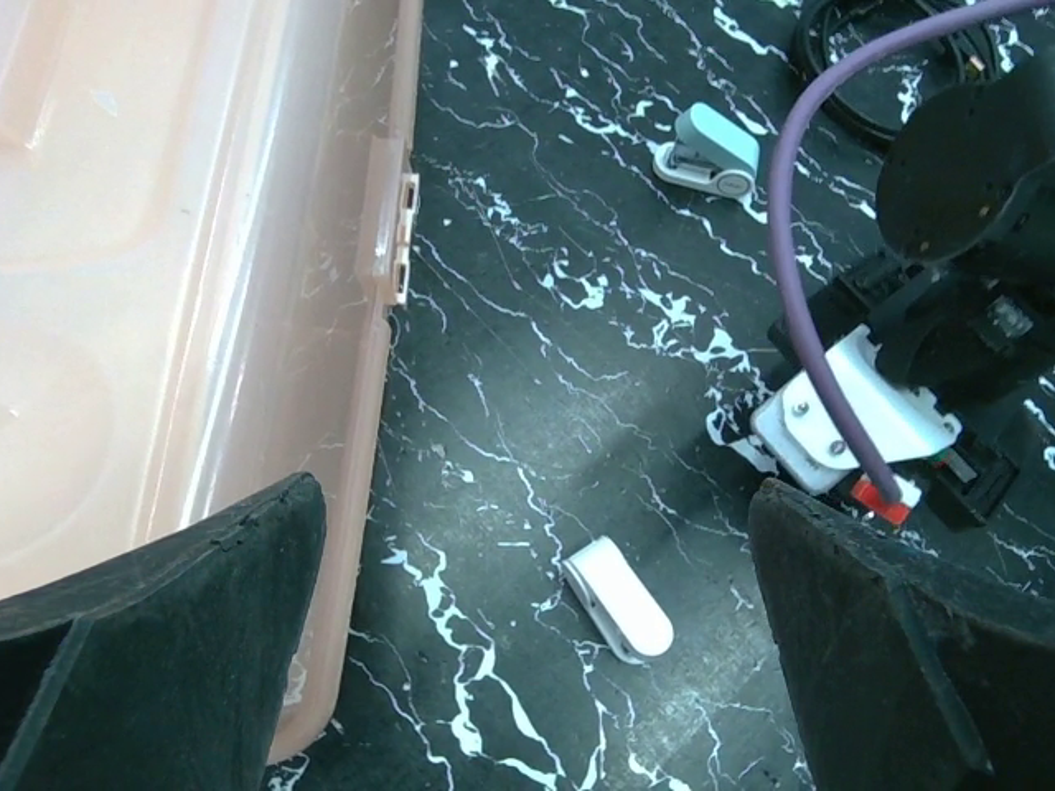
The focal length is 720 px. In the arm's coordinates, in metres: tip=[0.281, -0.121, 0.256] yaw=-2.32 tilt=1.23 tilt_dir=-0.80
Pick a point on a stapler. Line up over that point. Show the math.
Stapler: at (706, 160)
Spot straight below the gripper: (483, 592)
Offset right in the image ≈ 0.137 m
Offset up in the image ≈ 0.274 m
Image right, in the arm's axes = (cos(yaw), sin(yaw)) = (cos(-2.32), sin(-2.32)) = (-0.681, -0.732)
Image up, in the arm's axes = (-sin(yaw), cos(yaw)) = (0.732, -0.681)
Move = offset right * image right + offset up * image up = 0.137 * (-0.681, -0.732) + 0.274 * (0.732, -0.681) = (0.107, -0.287) m
New position = tip + move = (0.281, -0.121) + (0.107, -0.287) = (0.388, -0.408) m
Distance to move = sqrt(0.107^2 + (-0.287)^2) = 0.306 m
Lined up before moving (within 0.02 m)? 0.306 >= 0.02, so no
